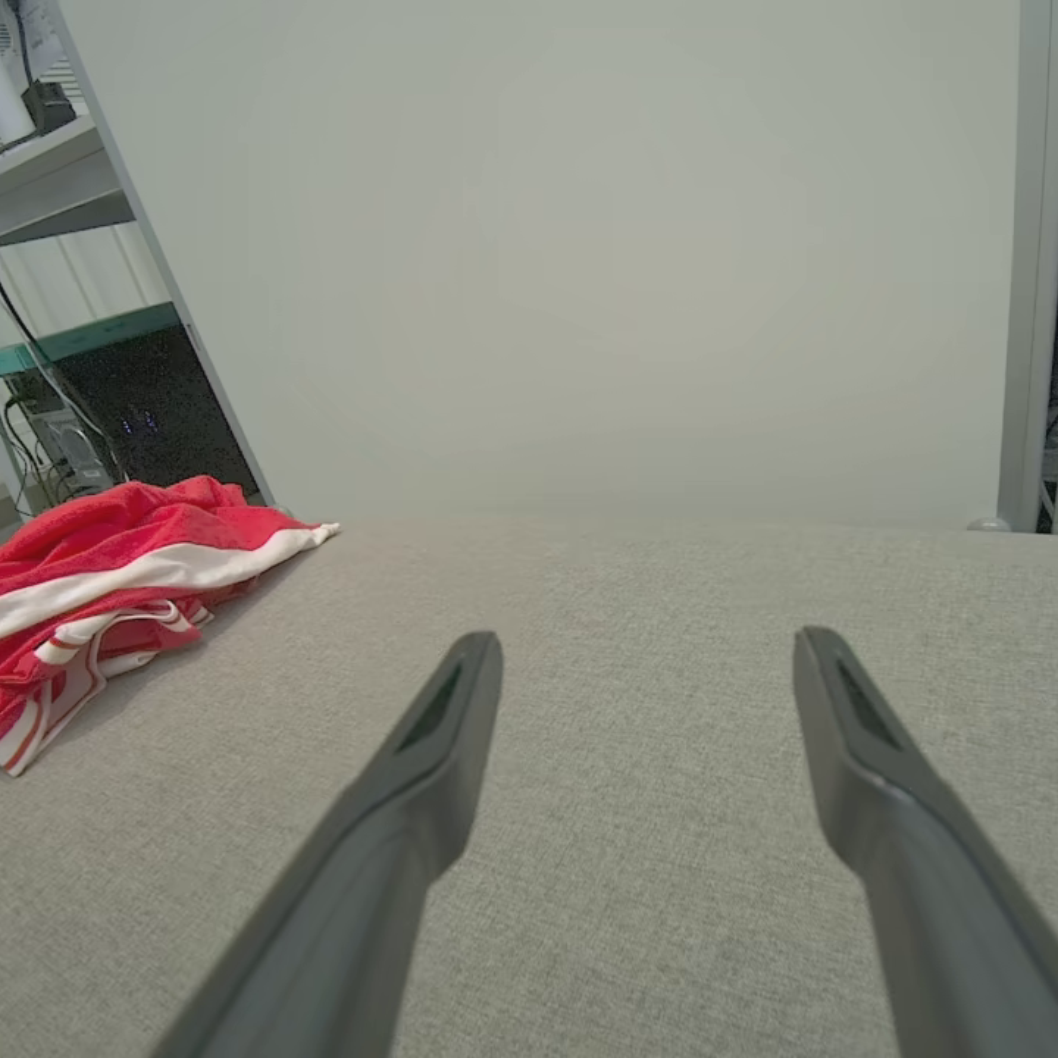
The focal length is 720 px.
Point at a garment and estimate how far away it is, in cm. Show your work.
Pixel: (72, 595)
Edges: (38, 517), (146, 663)
Apparent size = sqrt((146 - 38)^2 + (663 - 517)^2) = 182 px
Actual size ≈ 9.8 cm
Depth = focal length * actual size / apparent size = 720 * 9.8 / 182 = 38.8 cm
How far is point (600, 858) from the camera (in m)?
0.228
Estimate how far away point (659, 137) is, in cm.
59.6
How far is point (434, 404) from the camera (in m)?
0.817
